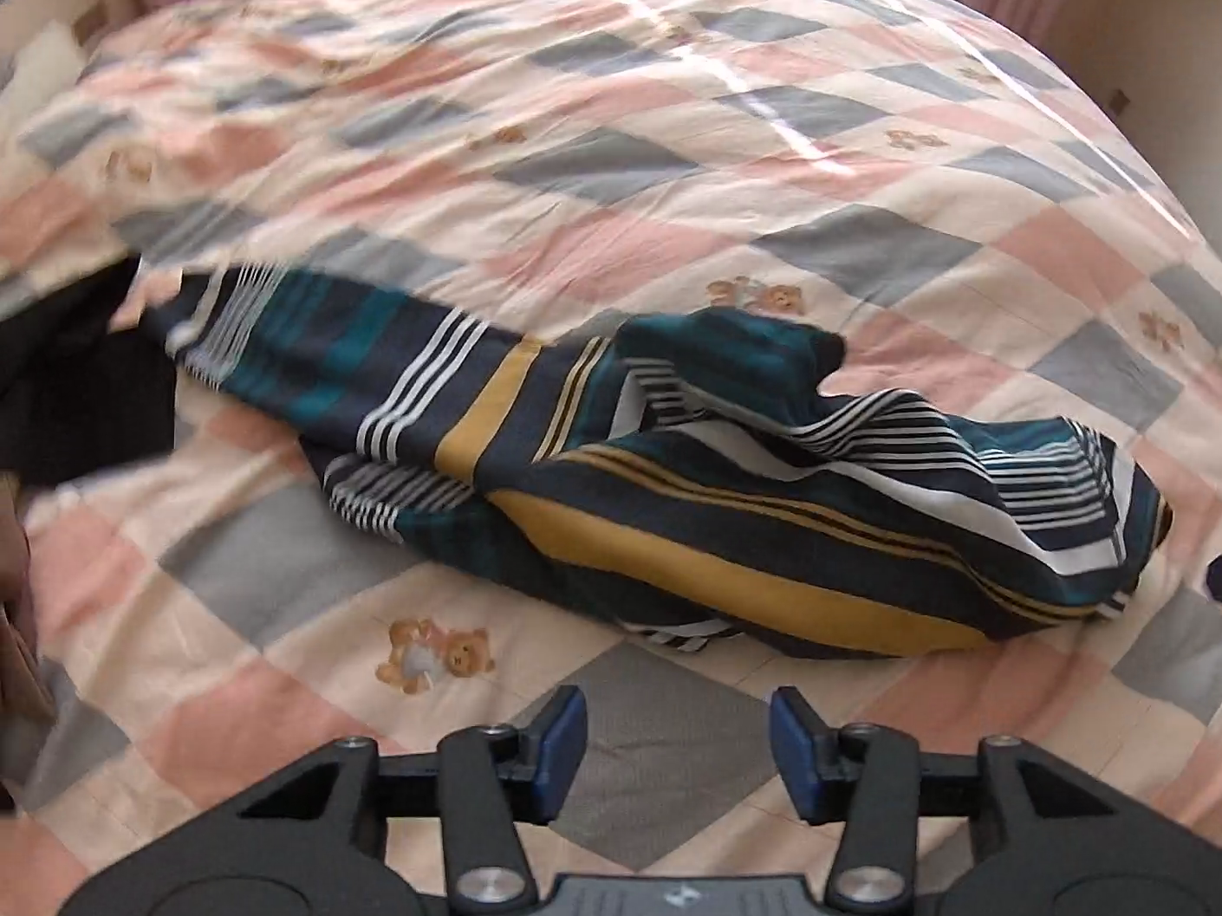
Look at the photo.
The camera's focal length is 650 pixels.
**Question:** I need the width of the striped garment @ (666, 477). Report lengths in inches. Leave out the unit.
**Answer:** 7.1

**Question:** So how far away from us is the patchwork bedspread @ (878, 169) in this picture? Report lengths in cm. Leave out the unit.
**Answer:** 58.8

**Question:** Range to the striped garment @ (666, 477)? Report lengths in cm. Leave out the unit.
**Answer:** 36.7

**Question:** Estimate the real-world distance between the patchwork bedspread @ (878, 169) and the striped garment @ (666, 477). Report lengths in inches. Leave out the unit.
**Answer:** 18.9

